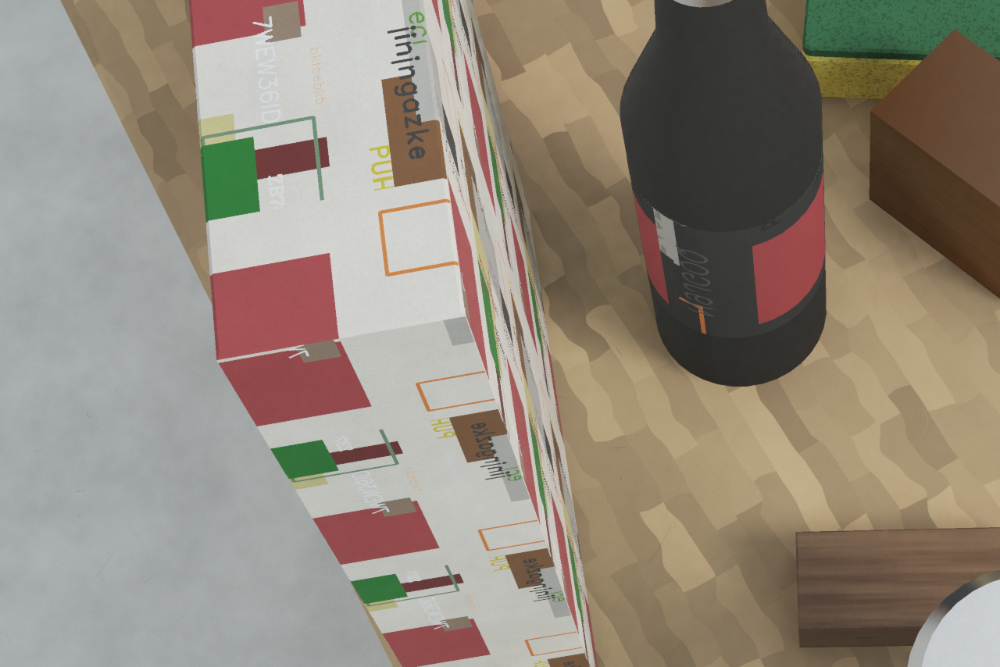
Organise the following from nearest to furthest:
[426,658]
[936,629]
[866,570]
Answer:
[936,629]
[426,658]
[866,570]

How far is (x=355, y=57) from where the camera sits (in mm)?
504

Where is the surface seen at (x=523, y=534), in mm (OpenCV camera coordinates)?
(6, 53, 590)

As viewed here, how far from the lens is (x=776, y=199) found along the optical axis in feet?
2.192

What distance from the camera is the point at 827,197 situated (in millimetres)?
807

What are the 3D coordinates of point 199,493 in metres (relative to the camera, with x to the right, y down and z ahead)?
(-0.197, 0.105, 1.480)

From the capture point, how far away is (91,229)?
1.579m

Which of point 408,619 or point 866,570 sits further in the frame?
point 866,570

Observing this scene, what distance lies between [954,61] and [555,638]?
24.2cm

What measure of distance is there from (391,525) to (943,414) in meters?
0.264

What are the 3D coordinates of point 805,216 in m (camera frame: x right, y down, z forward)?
(0.094, -0.036, 0.693)

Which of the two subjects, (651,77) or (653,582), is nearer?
(651,77)

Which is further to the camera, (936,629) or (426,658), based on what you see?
(426,658)

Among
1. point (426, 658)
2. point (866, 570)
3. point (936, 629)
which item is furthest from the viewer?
point (866, 570)

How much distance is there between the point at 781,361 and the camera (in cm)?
76.9

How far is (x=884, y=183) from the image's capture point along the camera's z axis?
785 mm

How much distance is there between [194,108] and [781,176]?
288mm

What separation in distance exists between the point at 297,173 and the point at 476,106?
143 millimetres

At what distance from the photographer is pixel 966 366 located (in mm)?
772

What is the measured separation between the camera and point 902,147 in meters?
0.751

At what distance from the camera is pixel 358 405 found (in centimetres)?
50.6

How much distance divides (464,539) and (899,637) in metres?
0.200

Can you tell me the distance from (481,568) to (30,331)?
0.996 metres
